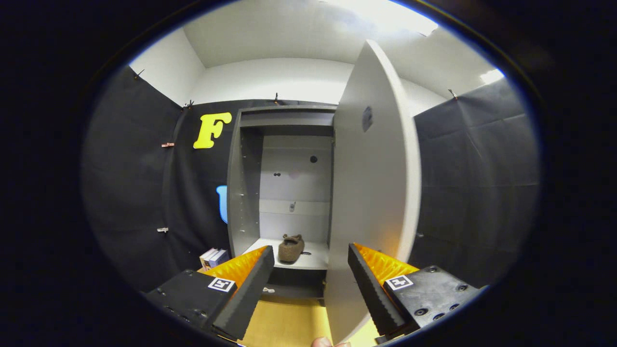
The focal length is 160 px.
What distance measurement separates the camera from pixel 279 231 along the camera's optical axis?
28.78 inches

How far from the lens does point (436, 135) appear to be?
2.606 ft

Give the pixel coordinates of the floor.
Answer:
(289, 323)

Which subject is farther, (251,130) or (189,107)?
(189,107)

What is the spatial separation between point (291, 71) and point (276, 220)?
1357mm

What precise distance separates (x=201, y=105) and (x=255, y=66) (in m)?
0.671

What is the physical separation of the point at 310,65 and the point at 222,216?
1591 millimetres

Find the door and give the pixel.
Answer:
(376, 193)

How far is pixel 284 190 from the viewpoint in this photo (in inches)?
29.54

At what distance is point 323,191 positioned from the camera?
749mm

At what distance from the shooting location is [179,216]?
78.7 cm

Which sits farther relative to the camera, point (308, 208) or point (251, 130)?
point (308, 208)

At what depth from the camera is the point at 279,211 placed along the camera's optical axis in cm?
73.9

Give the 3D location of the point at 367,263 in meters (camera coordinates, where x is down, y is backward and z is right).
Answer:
(0.077, -0.105, 0.044)

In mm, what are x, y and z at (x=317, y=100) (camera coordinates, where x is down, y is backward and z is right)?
(-693, -1064, 36)

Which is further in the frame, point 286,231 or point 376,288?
point 286,231

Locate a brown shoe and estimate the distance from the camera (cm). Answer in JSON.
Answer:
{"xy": [290, 247], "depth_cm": 50.4}

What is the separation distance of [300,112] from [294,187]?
401 millimetres

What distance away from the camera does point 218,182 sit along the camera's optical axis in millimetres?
858

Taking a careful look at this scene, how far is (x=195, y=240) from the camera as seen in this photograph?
2.634ft
